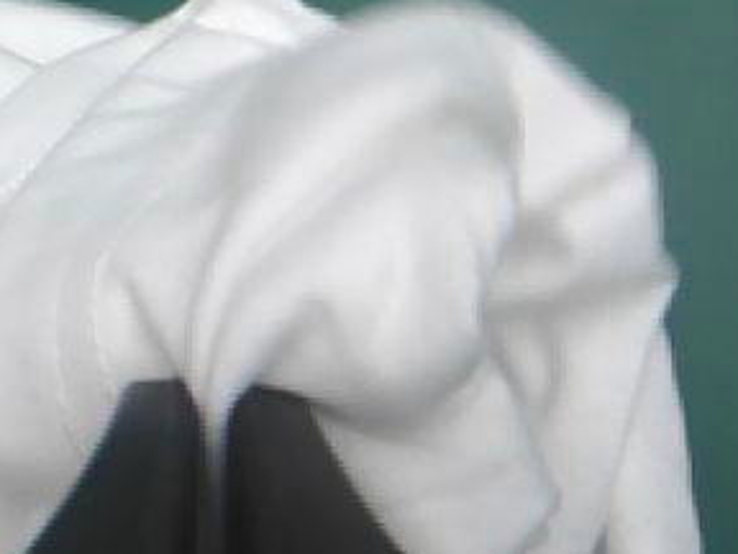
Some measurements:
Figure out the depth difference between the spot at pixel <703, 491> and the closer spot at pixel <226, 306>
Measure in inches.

3.9 inches

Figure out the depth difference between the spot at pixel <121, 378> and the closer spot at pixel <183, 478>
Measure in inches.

0.9 inches

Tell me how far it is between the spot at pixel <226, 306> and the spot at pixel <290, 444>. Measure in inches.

0.7 inches

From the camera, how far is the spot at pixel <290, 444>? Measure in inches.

4.2 inches

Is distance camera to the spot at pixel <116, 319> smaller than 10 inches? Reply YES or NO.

YES

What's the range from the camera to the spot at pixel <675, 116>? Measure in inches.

8.9 inches

